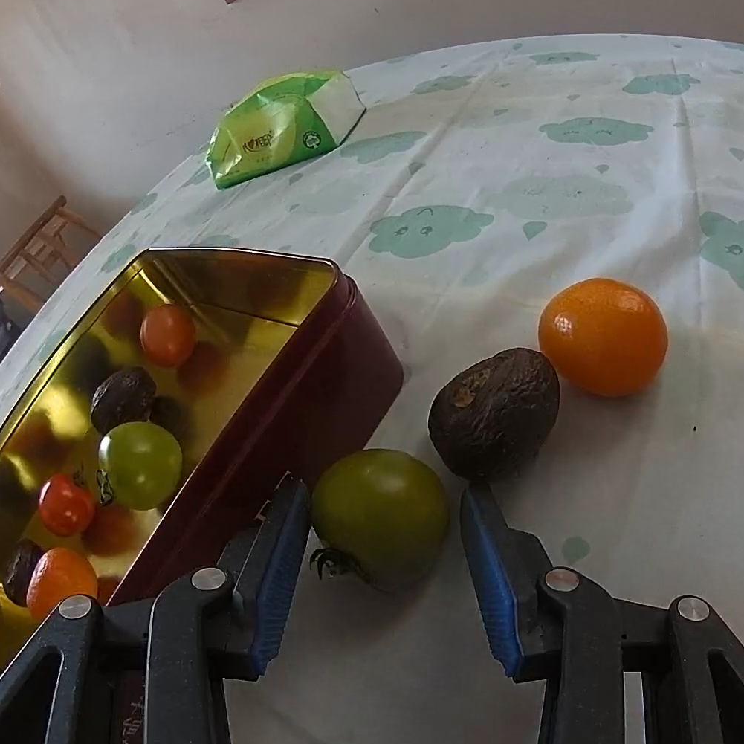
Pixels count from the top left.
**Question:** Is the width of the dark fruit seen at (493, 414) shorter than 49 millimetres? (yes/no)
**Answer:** yes

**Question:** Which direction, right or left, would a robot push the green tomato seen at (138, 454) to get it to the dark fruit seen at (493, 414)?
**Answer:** right

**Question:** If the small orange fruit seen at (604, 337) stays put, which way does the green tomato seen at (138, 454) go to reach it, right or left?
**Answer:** right

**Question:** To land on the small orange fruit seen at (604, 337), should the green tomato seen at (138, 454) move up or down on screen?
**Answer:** up

